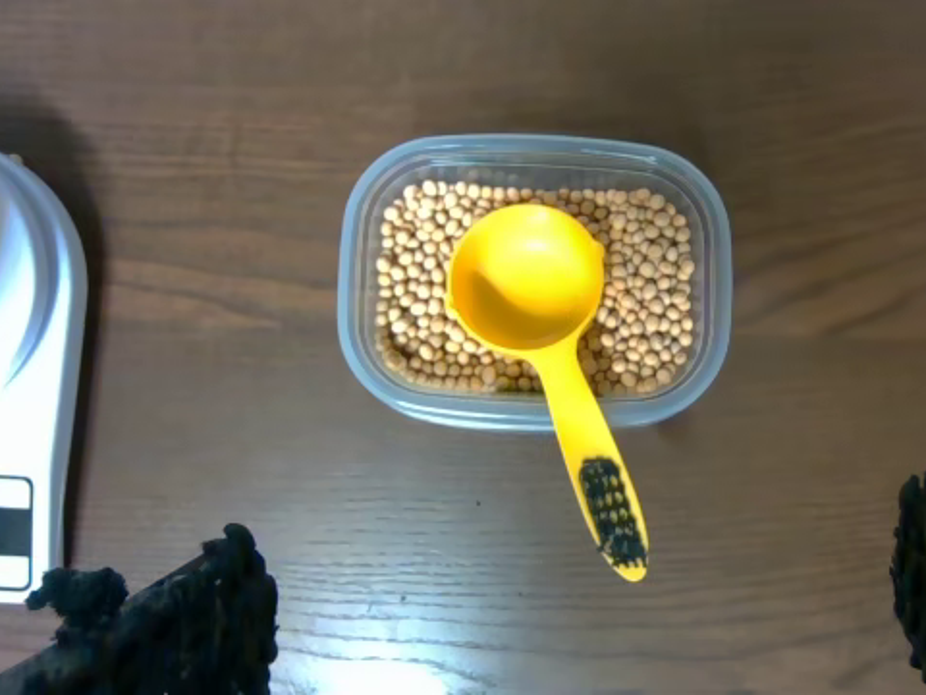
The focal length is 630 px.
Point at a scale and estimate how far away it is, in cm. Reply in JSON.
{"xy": [14, 358], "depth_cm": 28.6}
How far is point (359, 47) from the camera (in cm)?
33.6
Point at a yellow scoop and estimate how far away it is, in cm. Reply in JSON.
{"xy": [523, 292], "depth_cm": 26.9}
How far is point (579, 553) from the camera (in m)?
0.32
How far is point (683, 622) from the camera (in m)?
0.32
